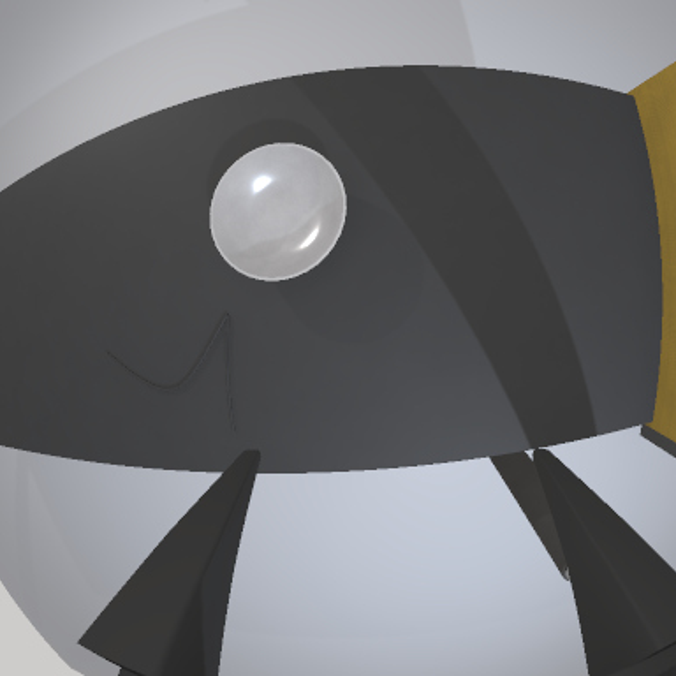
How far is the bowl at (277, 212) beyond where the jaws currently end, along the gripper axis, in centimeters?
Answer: 32.0 cm.
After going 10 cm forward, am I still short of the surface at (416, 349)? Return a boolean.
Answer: True
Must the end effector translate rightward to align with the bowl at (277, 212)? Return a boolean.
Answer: False
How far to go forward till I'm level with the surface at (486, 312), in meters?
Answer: 0.290 m.
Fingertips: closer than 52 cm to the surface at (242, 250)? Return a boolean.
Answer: True
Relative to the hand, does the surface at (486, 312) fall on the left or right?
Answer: Right.
